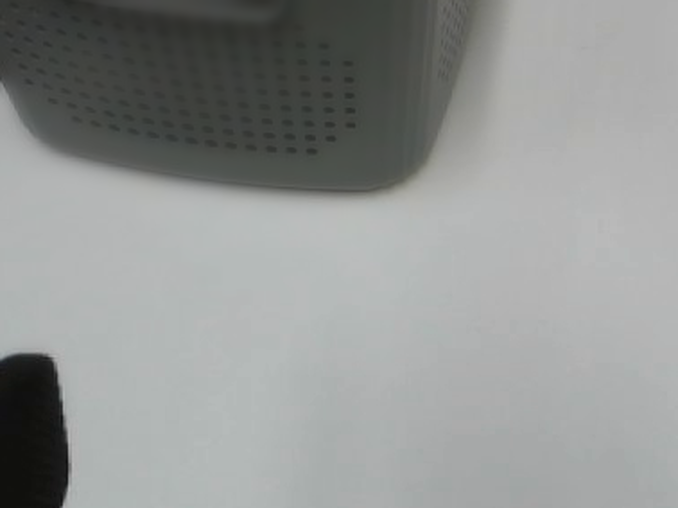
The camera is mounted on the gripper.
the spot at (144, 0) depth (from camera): 0.375 metres
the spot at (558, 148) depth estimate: 0.483 metres
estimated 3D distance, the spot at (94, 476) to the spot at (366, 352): 0.125 metres
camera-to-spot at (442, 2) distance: 0.385 metres
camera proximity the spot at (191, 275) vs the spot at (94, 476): the spot at (94, 476)
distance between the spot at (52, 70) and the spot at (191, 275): 0.117 metres
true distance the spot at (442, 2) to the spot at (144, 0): 0.128 metres
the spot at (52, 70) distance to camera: 0.433 metres
